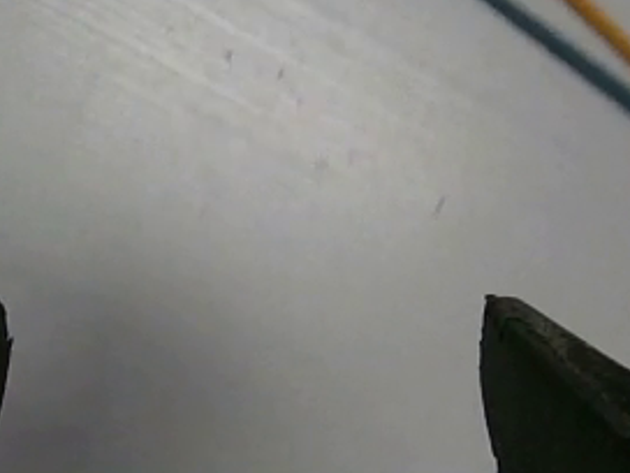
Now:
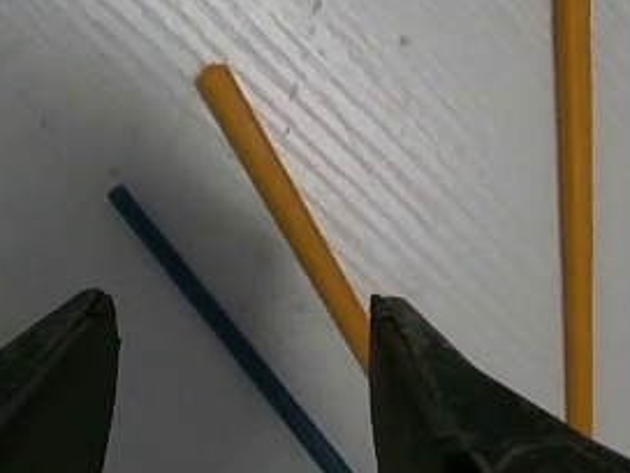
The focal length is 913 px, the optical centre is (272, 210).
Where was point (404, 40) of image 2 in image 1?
out of view
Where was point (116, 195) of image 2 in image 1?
out of view
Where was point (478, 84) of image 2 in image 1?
out of view
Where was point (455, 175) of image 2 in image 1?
out of view
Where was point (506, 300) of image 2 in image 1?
out of view
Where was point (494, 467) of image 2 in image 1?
on the gripper
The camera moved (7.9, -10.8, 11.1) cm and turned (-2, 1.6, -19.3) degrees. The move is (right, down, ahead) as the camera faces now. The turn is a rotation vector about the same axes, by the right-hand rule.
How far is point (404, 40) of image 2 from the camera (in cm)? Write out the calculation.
Same point in image 1: out of view, so can't triangulate
Depth ~ 19.5 cm
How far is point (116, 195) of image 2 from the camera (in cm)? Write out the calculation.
Same point in image 1: out of view, so can't triangulate
Depth ~ 19.1 cm
